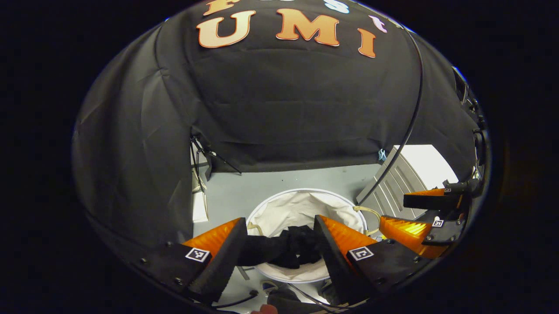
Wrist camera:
Distance of the spot at pixel 305,165 from the lens? Answer in mm.
=> Roughly 1112 millimeters.
I'd like to know which is nearer the camera: the spot at pixel 350,118 or the spot at pixel 231,188.
=> The spot at pixel 350,118 is closer to the camera.
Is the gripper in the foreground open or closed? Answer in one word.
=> Open
which is nearer, the spot at pixel 249,183 or the spot at pixel 192,78
=> The nearer one is the spot at pixel 192,78.
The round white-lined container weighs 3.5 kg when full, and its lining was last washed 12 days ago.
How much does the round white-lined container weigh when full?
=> It weighs 3.5 kg when full.
Estimate how far from the lens the spot located at 244,192 is. Answer in mm.
=> I'd say 961 millimeters.
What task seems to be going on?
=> Handling dark cloth over a laundry basket
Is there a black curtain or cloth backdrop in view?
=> Yes, there is.
